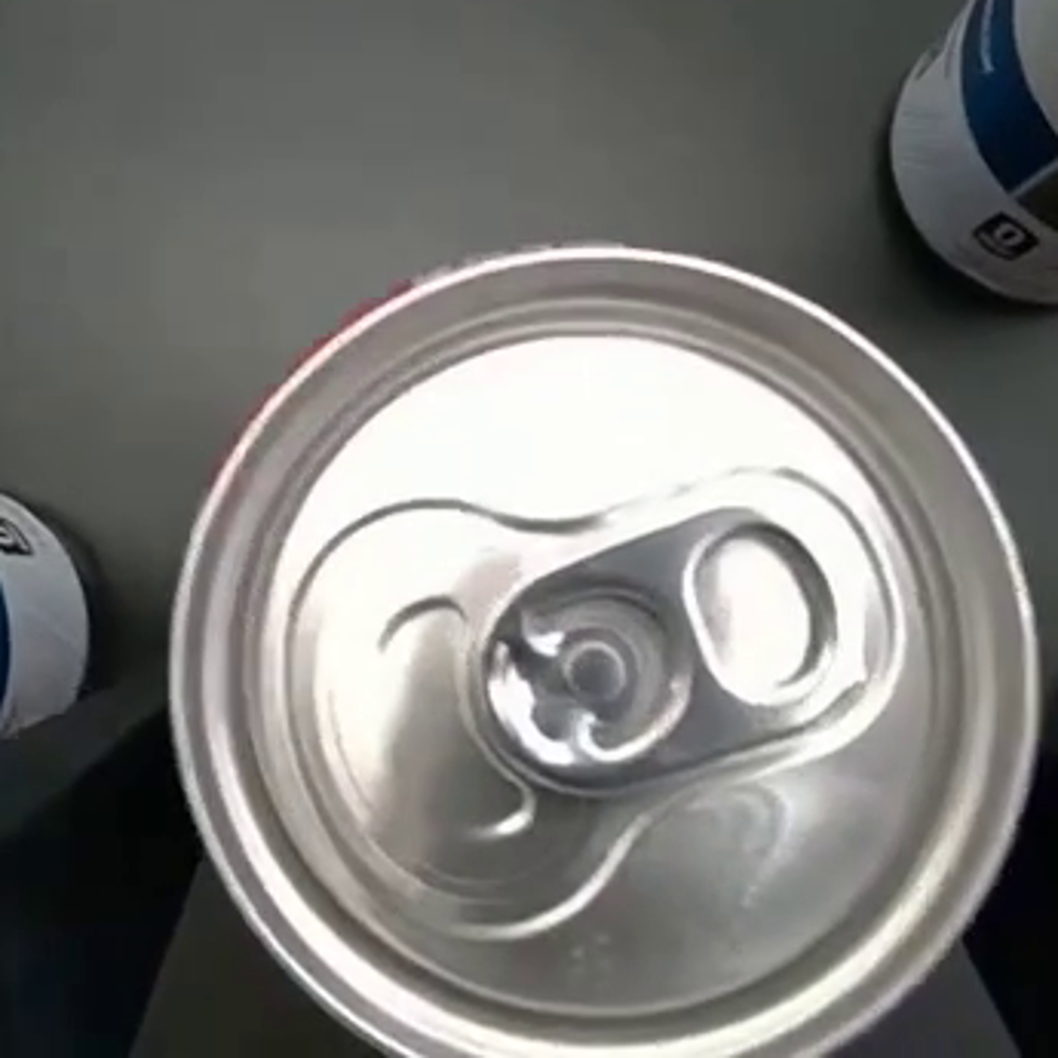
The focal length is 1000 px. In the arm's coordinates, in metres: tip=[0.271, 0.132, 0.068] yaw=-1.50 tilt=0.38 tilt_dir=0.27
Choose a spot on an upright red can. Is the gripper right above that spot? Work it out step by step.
Upright red can: pixel (599, 660)
Where the gripper would land: (560, 677)
Error right in the picture ≈ 0.002 m
Error up in the picture ≈ 0.007 m
Picture right, in the arm's axes = (cos(yaw), sin(yaw)) = (cos(-1.50), sin(-1.50)) = (0.071, -0.997)
Picture up, in the arm's axes = (-sin(yaw), cos(yaw)) = (0.997, 0.071)
Move = error right × picture right + error up × picture up = 0.002 × (0.071, -0.997) + 0.007 × (0.997, 0.071) = (0.007, -0.001) m
Target = tip + move = (0.271, 0.132) + (0.007, -0.001) = (0.278, 0.131) m
Length of the move = √(0.007² + (-0.001)²) = 0.007 m
Lined up (within 0.02 m)? 0.007 < 0.02, so yes
